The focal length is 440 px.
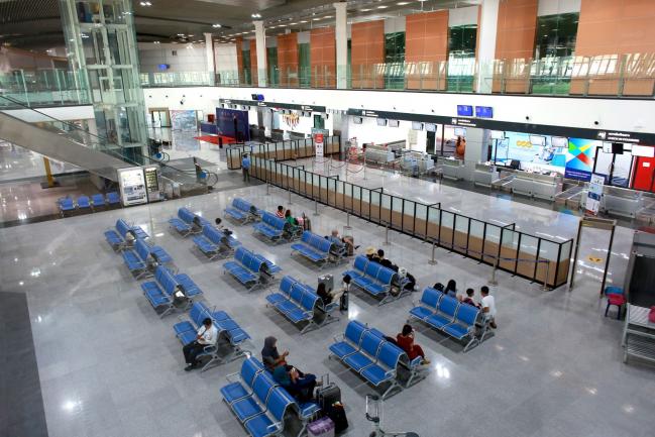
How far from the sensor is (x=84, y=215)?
18359 millimetres

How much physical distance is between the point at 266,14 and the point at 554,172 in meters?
22.2

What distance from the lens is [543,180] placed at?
19844mm

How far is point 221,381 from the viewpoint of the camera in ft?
26.7

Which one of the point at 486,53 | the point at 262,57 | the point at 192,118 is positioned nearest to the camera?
the point at 486,53

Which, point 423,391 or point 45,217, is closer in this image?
point 423,391

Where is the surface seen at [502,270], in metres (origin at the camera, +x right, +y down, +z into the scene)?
(5.02, 1.51, 12.55)

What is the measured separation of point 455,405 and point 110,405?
19.5ft

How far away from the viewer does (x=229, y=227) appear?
16422 mm

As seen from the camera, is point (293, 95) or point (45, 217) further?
point (293, 95)

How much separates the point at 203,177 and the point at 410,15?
52.3ft

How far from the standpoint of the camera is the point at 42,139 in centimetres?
1712

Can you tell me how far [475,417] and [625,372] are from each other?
3.38 metres

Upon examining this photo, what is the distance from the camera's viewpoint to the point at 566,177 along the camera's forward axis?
2242 cm

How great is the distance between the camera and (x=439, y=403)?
7477 millimetres

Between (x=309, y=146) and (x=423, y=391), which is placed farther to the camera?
(x=309, y=146)

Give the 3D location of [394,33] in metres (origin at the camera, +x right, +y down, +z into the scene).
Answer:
(4.49, -12.44, 29.38)

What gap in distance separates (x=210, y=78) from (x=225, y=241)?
1228 inches

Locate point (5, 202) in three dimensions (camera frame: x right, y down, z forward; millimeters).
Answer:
(-15118, -758, 20484)

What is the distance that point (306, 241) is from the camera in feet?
44.9

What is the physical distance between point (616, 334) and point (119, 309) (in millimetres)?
11519

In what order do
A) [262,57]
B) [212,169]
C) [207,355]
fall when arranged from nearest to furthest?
[207,355]
[212,169]
[262,57]

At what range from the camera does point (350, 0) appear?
86.1ft
